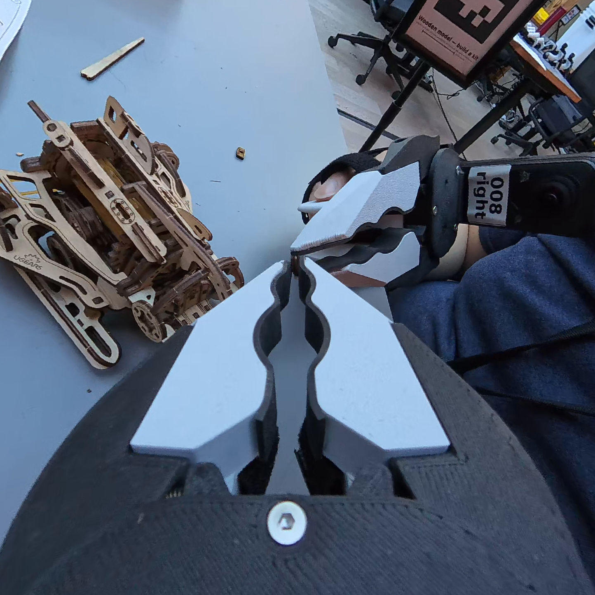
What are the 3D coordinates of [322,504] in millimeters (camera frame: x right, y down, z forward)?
(4, 33, 53)

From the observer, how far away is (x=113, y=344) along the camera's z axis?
0.17 meters

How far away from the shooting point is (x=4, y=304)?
0.579 feet

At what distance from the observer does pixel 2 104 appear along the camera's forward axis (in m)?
0.22

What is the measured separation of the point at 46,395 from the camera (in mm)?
169

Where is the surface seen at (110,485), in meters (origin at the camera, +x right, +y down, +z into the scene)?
(-0.033, 0.033, 0.059)

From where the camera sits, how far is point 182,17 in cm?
37.3

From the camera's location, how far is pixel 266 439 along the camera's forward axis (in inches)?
3.02

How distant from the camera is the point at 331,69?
2295mm

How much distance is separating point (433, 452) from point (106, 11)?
0.45m

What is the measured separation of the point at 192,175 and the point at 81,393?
0.616 feet

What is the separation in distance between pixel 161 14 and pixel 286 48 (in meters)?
0.18

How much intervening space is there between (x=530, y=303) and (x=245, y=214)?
0.842 ft

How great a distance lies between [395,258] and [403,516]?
0.16m

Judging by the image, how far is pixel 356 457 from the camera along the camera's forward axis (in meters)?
0.07

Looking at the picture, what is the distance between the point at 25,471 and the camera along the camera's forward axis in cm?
15.3

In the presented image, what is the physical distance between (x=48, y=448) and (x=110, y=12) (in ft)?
1.27

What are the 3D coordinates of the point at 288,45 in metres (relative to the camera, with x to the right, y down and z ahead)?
(-0.012, -0.369, 0.478)
